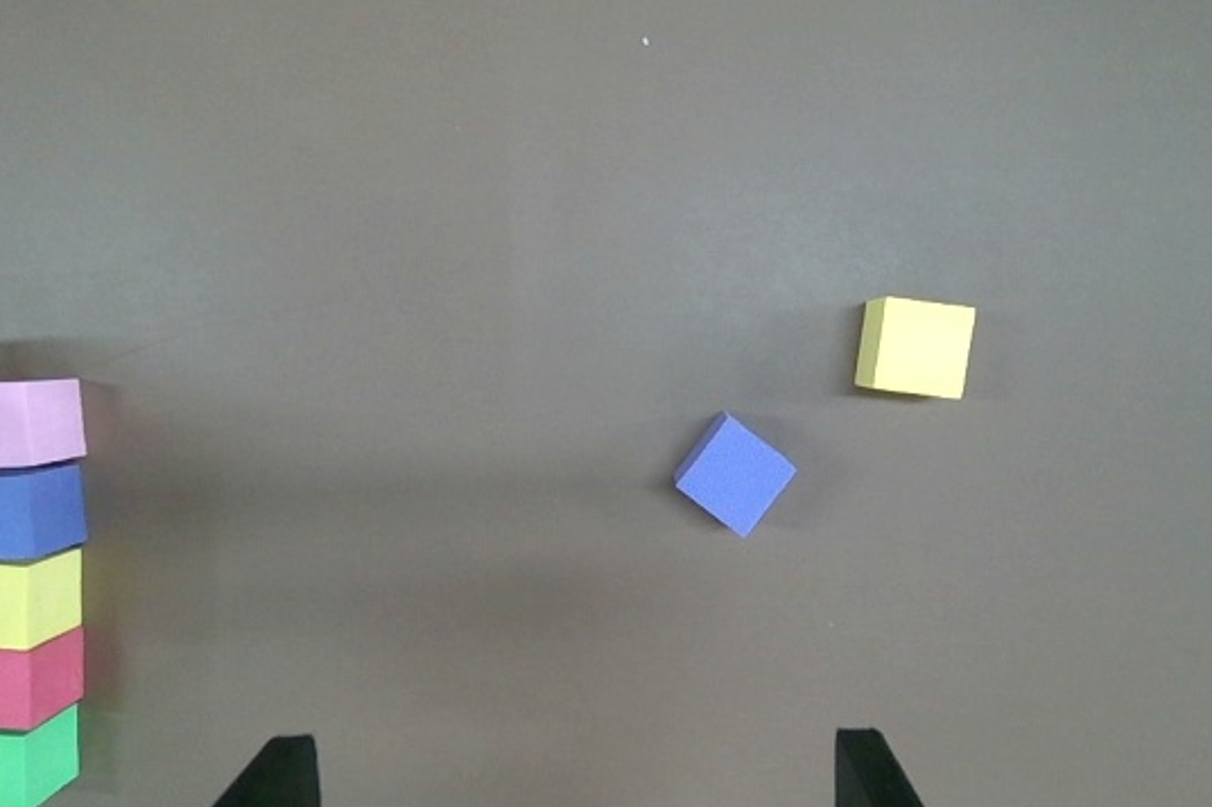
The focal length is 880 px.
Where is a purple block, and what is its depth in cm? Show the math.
Pixel: (733, 471)
Endpoints: (695, 445), (773, 503)
Size in the image = √((773 - 695)² + (503 - 445)²) = 97 px
Real size ≈ 6.6 cm
Depth = focal length · real size / size in the image = 880 · 6.6 / 97 = 59.9 cm
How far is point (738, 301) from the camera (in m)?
0.64
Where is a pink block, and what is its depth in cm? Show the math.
Pixel: (1, 690)
Endpoints: (12, 651), (24, 729)
Size in the image = √((24 - 12)² + (729 - 651)²) = 79 px
Real size ≈ 5.8 cm
Depth = focal length · real size / size in the image = 880 · 5.8 / 79 = 64.6 cm
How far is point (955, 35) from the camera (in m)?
0.62
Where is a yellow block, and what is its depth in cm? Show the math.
Pixel: (914, 340)
Endpoints: (909, 391), (920, 302)
Size in the image = √((920 - 909)² + (391 - 302)²) = 90 px
Real size ≈ 6.0 cm
Depth = focal length · real size / size in the image = 880 · 6.0 / 90 = 58.7 cm
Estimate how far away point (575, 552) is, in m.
0.67
